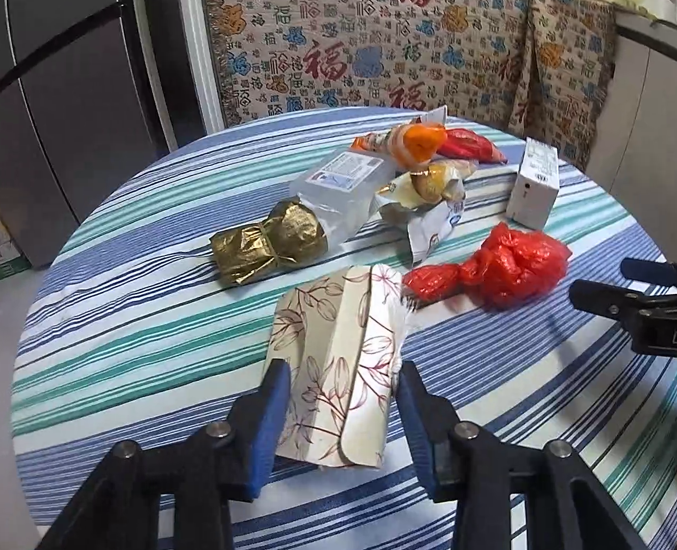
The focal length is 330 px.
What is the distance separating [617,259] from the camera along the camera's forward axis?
0.755 ft

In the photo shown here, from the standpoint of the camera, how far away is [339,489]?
0.420ft

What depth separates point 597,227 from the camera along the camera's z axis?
0.868 feet

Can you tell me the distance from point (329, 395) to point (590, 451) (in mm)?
160

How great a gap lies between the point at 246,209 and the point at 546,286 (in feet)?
0.847

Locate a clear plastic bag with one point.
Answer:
(341, 192)

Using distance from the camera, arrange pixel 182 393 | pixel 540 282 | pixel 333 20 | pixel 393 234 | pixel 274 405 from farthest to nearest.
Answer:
pixel 333 20 → pixel 393 234 → pixel 540 282 → pixel 182 393 → pixel 274 405

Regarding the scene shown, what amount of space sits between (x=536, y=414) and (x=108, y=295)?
1.048ft

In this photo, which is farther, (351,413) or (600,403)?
(600,403)

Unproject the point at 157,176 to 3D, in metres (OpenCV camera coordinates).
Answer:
(-0.236, -0.130, 0.360)

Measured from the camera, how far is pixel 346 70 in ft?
2.589

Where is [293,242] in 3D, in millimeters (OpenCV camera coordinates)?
(-30, -22, 216)

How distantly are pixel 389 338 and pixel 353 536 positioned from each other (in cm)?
9.5

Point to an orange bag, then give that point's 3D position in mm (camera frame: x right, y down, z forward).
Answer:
[423,141], at (72, -113, 252)

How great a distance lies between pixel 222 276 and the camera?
0.752 ft

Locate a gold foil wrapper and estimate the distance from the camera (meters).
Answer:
(267, 247), 0.215 meters

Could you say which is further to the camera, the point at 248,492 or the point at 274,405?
the point at 274,405

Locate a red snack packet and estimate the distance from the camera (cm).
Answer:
[470, 149], 32.3 cm

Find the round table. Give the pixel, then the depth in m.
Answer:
(136, 339), 0.192 m

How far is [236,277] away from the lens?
21.3cm

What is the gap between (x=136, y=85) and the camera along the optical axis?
649 mm

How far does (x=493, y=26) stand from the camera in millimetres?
693
